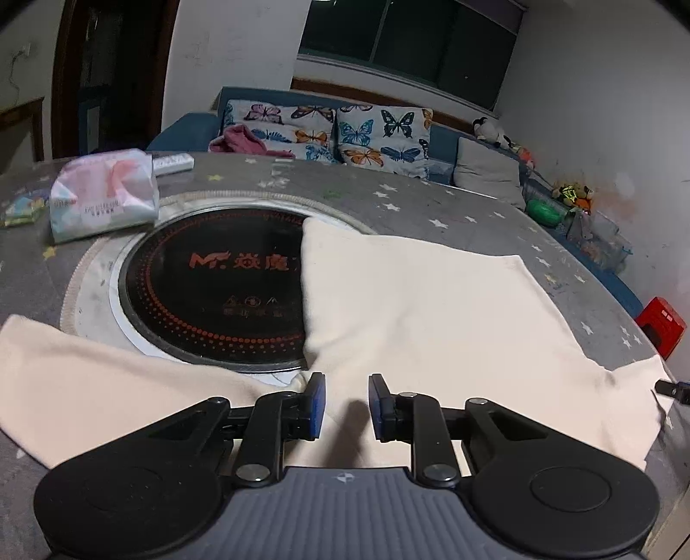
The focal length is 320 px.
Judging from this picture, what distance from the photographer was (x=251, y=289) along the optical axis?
0.248 metres

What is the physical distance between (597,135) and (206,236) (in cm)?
266.2

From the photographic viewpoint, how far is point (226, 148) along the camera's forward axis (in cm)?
127.3

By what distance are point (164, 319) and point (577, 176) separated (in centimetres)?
270.8

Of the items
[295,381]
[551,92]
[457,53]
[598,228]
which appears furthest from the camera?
[457,53]

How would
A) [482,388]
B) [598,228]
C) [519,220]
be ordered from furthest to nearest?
[598,228], [519,220], [482,388]

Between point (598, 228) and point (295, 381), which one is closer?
point (295, 381)

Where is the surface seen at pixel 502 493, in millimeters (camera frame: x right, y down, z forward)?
(31, 37, 50)

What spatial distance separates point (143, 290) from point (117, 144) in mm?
3397

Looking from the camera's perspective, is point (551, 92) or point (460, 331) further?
point (551, 92)

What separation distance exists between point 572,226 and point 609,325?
1.872 metres

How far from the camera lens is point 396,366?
0.684 ft

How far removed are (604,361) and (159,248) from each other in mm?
489

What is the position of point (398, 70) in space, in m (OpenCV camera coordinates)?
(0.448, -2.028, 2.222)

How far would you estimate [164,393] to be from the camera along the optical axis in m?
0.157

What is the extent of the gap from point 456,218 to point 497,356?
12.22 inches

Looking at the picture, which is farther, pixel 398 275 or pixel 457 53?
pixel 457 53

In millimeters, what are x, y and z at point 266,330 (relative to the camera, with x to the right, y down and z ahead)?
(-56, 19, 218)

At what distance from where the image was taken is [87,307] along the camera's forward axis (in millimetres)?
184

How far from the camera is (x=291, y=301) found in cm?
24.8

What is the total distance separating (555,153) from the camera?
2009mm

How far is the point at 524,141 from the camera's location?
7.537 feet

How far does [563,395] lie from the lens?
8.46 inches
